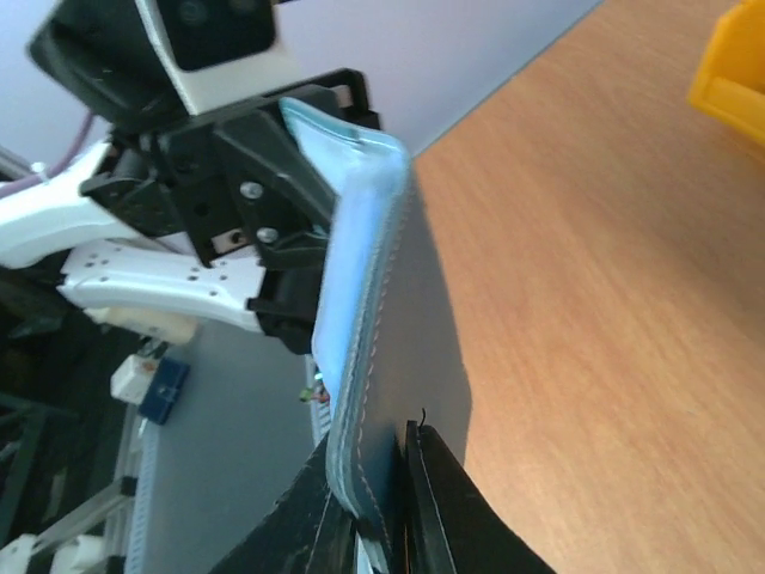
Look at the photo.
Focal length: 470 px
Distance from the claw tips to the yellow bin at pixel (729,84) is estimated at 41.5 cm.
